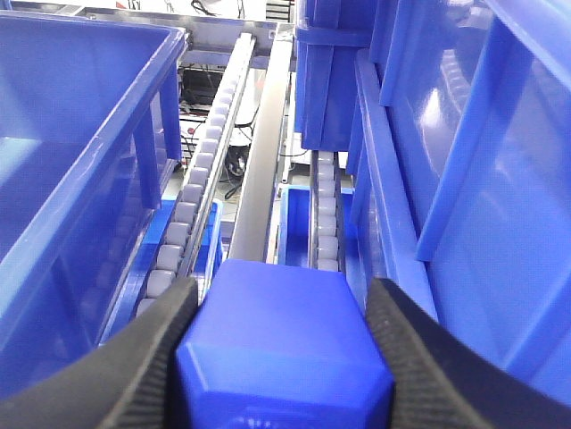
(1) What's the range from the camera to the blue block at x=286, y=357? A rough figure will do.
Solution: 0.08 meters
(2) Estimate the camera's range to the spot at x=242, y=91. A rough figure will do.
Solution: 0.79 meters
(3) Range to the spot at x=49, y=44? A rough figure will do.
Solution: 0.51 meters
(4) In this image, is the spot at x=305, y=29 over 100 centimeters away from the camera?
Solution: no
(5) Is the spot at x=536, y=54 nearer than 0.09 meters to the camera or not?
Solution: no
